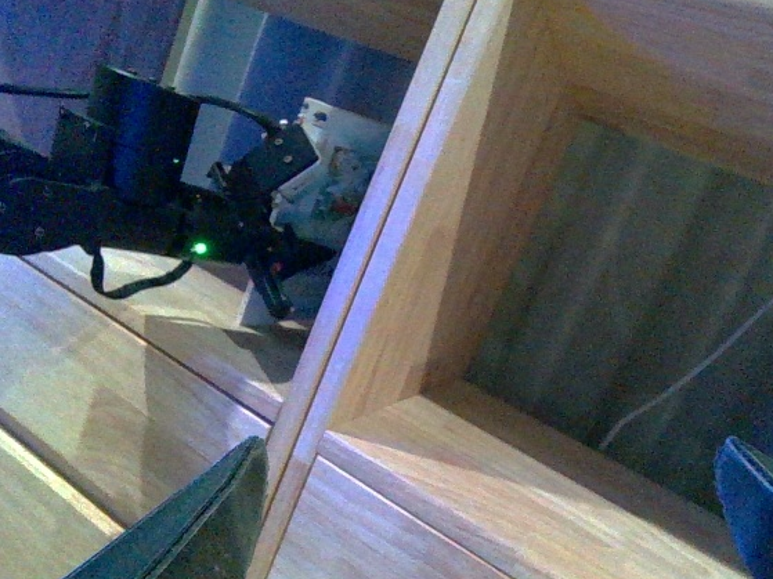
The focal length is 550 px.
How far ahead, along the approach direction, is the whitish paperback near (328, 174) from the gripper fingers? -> Around 0.384 m.
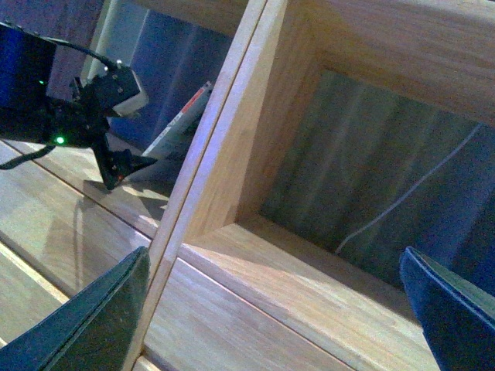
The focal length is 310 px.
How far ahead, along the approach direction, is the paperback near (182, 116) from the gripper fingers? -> Around 0.359 m.
